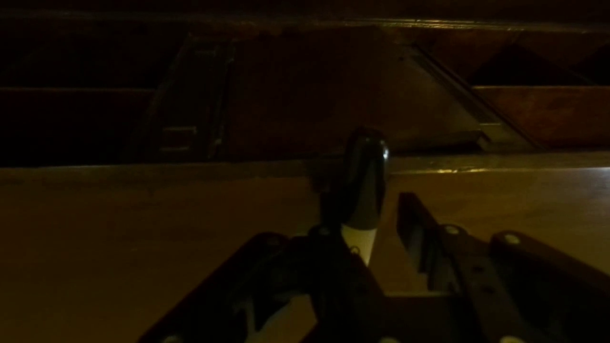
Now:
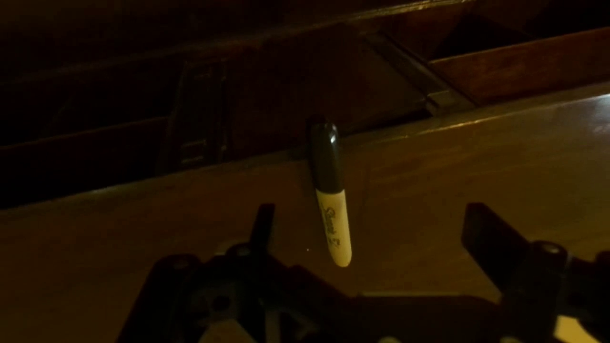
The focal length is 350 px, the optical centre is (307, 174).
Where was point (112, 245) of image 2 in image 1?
[42, 246]
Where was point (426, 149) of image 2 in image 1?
[474, 191]
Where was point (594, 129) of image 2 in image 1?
out of view
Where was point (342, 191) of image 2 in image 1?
[373, 230]
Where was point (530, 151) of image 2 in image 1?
[591, 215]
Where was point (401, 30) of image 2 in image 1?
[436, 48]
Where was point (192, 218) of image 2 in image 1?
[158, 229]
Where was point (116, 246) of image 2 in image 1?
[47, 248]
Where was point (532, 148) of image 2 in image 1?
[595, 211]
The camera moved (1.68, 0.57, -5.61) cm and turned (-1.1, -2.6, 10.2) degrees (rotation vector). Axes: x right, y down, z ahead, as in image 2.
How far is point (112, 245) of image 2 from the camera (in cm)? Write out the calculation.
In image 1: (42, 246)
Lens distortion: small
Without the rotation = (42, 246) rotated by (1.1, 2.6, -10.2) degrees = (83, 280)
Shift in y = 280 - 245 = 35 px
Pixels from centre = 280 - 174 = 106 px
Depth = (focal length · move down - pixels from centre · move ahead) / shift = (350 · 0.57 - 106 · (-5.61)) / 35 = (199.5 - (-594.66)) / 35 = 794.16 / 35 = 22.7 cm
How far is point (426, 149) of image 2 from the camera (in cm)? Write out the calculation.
In image 1: (474, 191)
Lens distortion: small
Without the rotation = (474, 191) rotated by (1.1, 2.6, -10.2) degrees = (494, 153)
Shift in x = 494 - 426 = 68 px
Pixels from centre = 494 - 307 = 187 px
Depth = (focal length · move right - pixels from centre · move ahead) / shift = (350 · 1.68 - 187 · (-5.61)) / 68 = (588 - (-1049.07)) / 68 = 1637.07 / 68 = 24.1 cm
